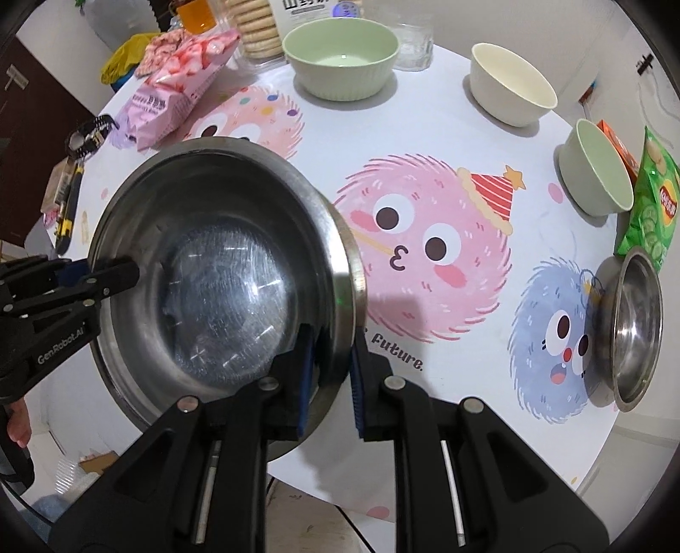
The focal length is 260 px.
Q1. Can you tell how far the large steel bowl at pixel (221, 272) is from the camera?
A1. Around 0.167 m.

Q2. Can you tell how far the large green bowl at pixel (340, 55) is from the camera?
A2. Around 0.236 m.

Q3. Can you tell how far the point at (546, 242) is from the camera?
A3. Around 0.188 m.

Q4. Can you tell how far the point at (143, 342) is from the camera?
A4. Around 0.154 m.

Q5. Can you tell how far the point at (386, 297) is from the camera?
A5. Around 0.191 m.

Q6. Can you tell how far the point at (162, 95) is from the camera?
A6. Around 0.181 m.

